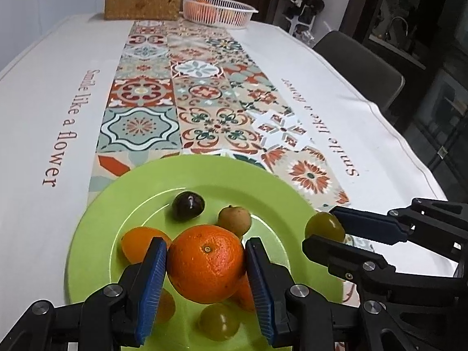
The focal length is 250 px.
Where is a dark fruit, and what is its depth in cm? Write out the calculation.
Position in the image: (189, 204)
Edges: (171, 206), (204, 206)
Size in the image = 204 - 171 = 33 px
Physical size: about 2.7 cm
Depth = focal length * physical size / size in the image = 250 * 2.7 / 33 = 20.5 cm
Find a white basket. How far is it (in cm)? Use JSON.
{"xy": [200, 9], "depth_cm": 68.1}
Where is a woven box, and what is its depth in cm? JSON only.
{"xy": [121, 3], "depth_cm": 63.0}
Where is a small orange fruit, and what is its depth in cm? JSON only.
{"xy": [205, 268], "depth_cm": 10.3}
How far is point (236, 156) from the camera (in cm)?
29.0
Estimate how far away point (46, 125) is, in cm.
28.1
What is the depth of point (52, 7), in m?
1.162
